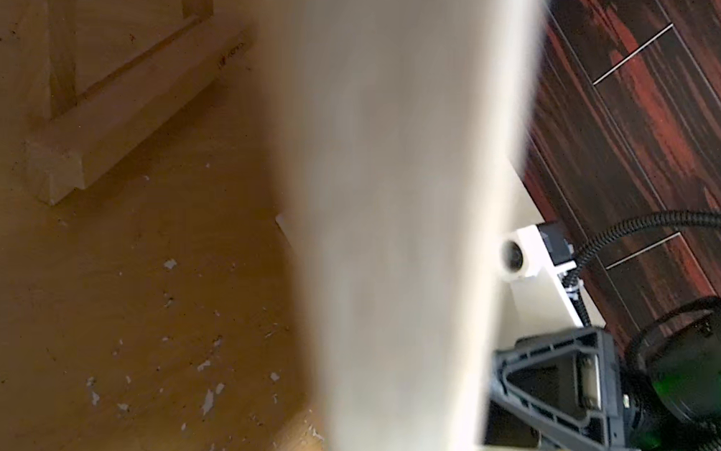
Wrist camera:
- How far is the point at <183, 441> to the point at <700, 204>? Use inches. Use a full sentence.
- From the point at <183, 441> to the point at <700, 204> it is 25.5 inches.
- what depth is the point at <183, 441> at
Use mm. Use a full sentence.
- From the viewpoint of this photo, the point at <183, 441> is 259 millimetres away.
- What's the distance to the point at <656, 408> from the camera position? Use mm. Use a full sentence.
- The point at <656, 408> lies at roughly 306 millimetres from the camera.
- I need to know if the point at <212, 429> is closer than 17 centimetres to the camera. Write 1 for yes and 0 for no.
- 0
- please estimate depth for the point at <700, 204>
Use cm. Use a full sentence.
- Looking through the camera, the point at <700, 204> is about 59.9 centimetres away.
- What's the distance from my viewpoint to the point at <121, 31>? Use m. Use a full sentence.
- From where the picture was taken, the point at <121, 31> is about 0.360 metres away.
